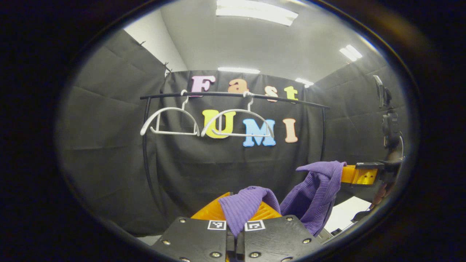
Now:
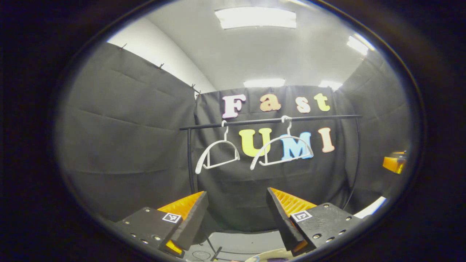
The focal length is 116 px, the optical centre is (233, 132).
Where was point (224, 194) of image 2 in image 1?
[183, 177]
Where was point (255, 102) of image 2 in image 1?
[223, 84]
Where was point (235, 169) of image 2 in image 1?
[195, 150]
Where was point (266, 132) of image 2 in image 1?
[230, 114]
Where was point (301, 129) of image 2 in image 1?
[266, 117]
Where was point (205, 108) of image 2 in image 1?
[172, 86]
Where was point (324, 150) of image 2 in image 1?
[287, 139]
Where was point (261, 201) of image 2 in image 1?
[223, 187]
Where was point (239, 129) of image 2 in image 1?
[203, 108]
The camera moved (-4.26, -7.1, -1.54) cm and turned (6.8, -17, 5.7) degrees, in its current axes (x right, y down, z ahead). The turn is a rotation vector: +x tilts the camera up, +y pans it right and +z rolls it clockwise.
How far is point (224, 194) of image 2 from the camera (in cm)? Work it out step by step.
Same point in image 1: (183, 177)
Lens distortion: too large to triangulate
Depth by eye ≈ 98.2 cm
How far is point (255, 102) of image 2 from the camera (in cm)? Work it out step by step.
Same point in image 1: (223, 84)
Lens distortion: too large to triangulate
Depth by eye ≈ 126.0 cm
